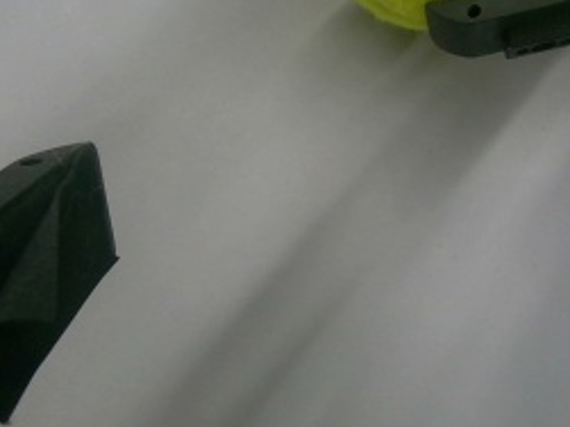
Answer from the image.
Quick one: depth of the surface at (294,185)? 6.4 inches
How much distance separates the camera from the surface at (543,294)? 6.5 inches
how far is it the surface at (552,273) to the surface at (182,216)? 5.0 inches
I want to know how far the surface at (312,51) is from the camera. 6.7 inches
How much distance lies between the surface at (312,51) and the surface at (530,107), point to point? 3.3 inches
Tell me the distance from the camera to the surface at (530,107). 6.9 inches
